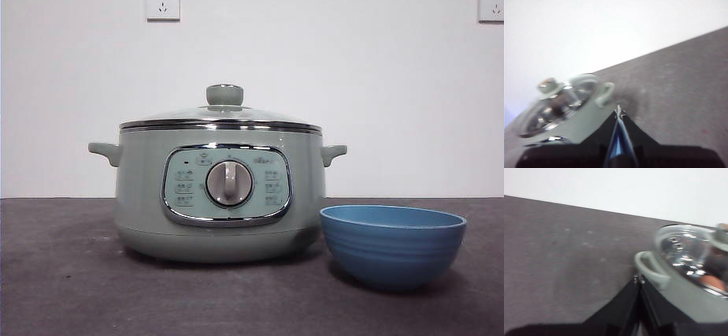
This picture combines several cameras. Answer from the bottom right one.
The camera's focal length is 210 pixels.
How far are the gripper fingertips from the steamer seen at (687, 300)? About 0.199 metres straight-line.
